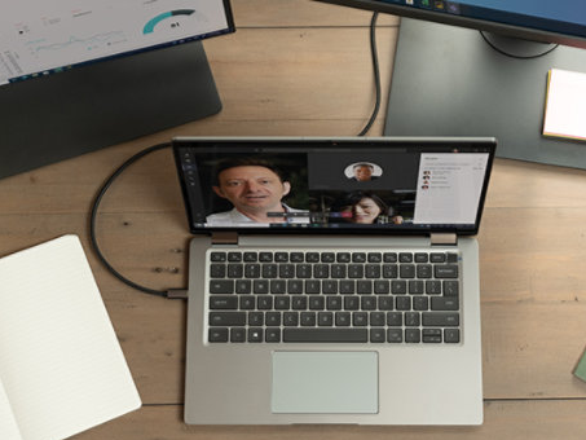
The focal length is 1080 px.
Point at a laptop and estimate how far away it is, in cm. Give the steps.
Position in the image: (334, 280)
Endpoints: (189, 277), (476, 282)
Size in the image = sqrt((476 - 189)**2 + (282 - 277)**2) = 287 px
True size ~ 30.0 cm
Depth = focal length * true size / size in the image = 1080 * 30.0 / 287 = 112.9 cm
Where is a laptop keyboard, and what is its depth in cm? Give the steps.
Position in the image: (334, 297)
Endpoints: (210, 297), (458, 297)
Size in the image = 458 - 210 = 248 px
True size ~ 26.2 cm
Depth = focal length * true size / size in the image = 1080 * 26.2 / 248 = 114.1 cm
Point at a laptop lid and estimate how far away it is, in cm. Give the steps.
Position in the image: (334, 184)
Endpoints: (181, 184), (487, 184)
Size in the image = 487 - 181 = 306 px
True size ~ 31.1 cm
Depth = focal length * true size / size in the image = 1080 * 31.1 / 306 = 109.8 cm
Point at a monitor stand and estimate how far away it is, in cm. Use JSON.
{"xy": [498, 95], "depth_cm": 118.4}
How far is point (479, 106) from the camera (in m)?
1.18
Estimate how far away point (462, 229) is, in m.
1.14
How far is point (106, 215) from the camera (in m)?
1.18
